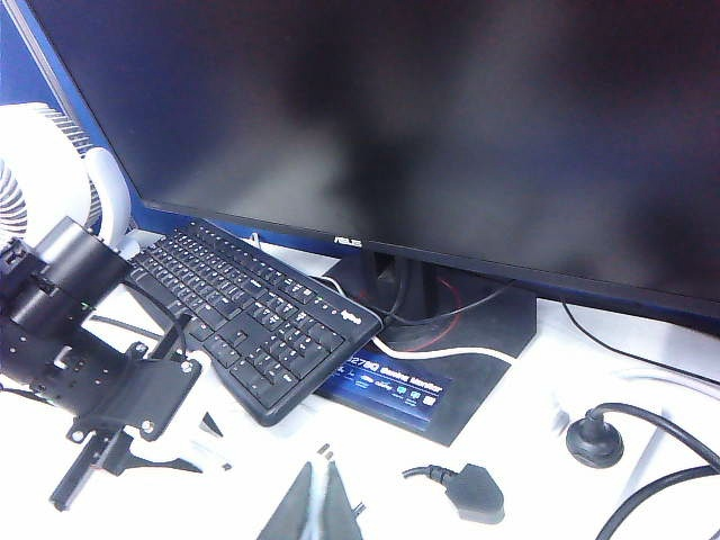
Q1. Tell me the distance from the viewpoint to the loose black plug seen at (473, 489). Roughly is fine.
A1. 345 millimetres.

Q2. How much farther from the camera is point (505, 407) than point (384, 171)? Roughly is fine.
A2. Just about 72 millimetres.

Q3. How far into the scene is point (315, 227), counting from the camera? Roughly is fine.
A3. It's about 462 millimetres away.

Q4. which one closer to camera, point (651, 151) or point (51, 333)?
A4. Point (651, 151).

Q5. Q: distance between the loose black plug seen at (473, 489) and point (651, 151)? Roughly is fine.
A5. That's roughly 236 millimetres.

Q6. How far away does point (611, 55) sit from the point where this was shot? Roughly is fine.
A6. Roughly 244 millimetres.

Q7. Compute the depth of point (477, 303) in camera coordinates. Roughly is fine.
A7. Depth: 529 millimetres.

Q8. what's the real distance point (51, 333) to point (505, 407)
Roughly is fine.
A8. Roughly 357 millimetres in a straight line.

